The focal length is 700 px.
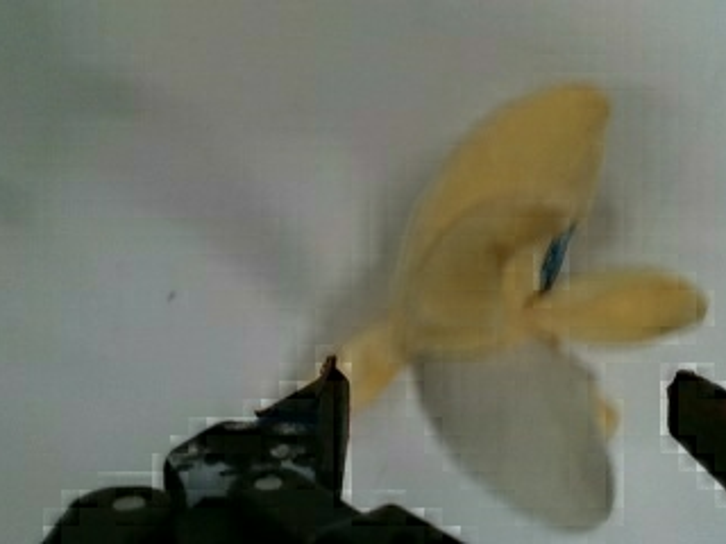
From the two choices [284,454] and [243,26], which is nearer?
[284,454]

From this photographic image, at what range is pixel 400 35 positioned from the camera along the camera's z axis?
19.3cm

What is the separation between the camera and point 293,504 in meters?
0.097

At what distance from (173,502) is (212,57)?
0.131 m

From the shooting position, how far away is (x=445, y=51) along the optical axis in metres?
0.194

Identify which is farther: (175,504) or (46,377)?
(46,377)

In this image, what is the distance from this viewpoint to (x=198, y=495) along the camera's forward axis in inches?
4.11

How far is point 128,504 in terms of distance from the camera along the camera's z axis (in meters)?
0.095

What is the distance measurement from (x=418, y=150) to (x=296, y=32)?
4.7 centimetres

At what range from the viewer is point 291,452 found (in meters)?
0.115

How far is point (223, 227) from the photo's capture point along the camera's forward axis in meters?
0.189

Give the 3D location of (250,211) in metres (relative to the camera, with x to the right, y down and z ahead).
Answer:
(-0.030, -0.016, 0.190)

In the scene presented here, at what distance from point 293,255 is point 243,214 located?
0.057 feet

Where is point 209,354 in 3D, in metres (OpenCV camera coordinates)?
(-0.041, 0.022, 0.188)

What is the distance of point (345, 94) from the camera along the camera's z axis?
19.2cm

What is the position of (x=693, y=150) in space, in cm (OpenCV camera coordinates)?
(9.1, -3.4, 19.3)

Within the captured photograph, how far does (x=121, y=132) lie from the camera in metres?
0.191

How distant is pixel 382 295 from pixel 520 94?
0.224 ft

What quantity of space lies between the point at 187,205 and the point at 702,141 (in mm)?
142

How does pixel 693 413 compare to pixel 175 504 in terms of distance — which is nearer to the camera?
pixel 175 504

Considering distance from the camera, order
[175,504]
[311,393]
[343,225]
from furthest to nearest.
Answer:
[343,225] > [311,393] > [175,504]

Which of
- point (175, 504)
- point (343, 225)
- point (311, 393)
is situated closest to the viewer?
point (175, 504)
